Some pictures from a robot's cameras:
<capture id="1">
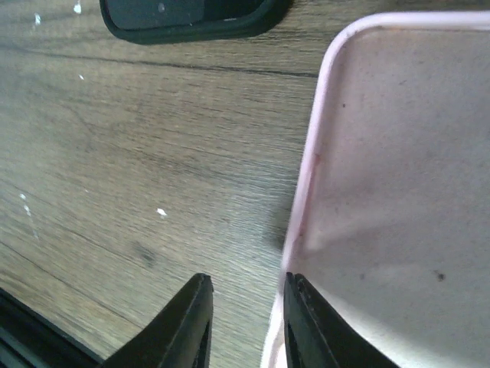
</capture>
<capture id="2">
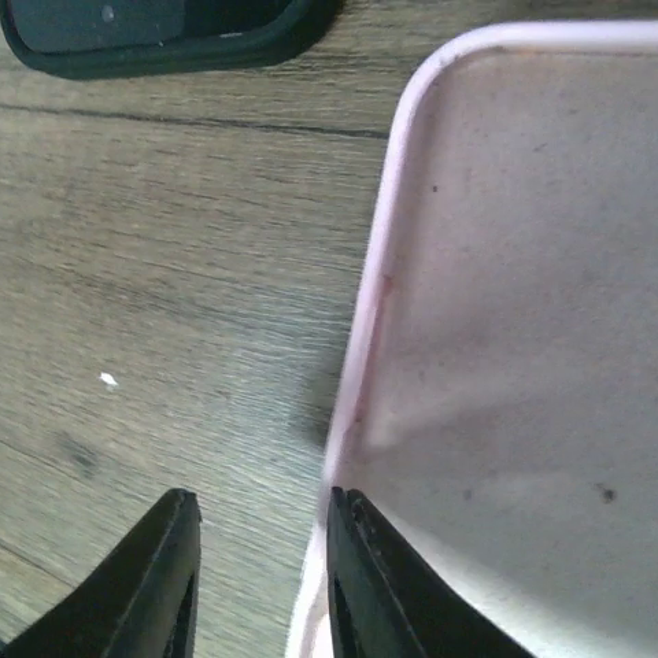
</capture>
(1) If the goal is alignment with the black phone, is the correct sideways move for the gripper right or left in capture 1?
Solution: left
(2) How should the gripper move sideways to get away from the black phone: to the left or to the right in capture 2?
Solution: right
